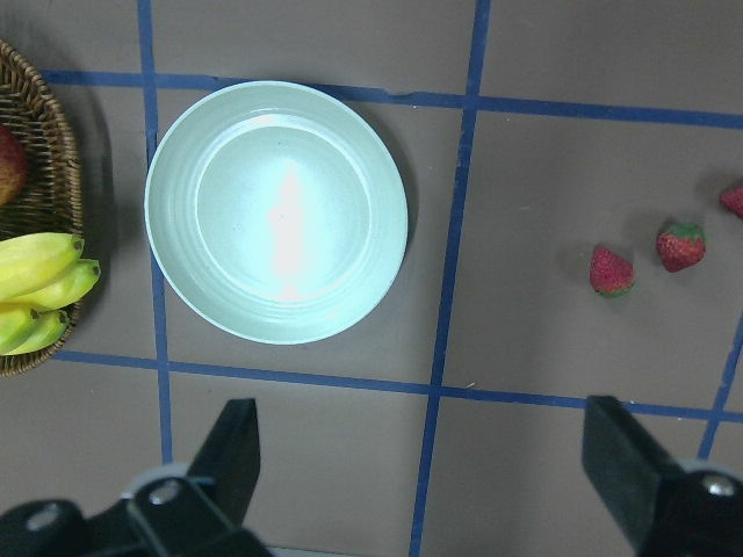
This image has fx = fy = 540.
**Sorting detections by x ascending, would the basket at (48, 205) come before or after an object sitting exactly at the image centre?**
Before.

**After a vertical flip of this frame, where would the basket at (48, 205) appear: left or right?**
Left.

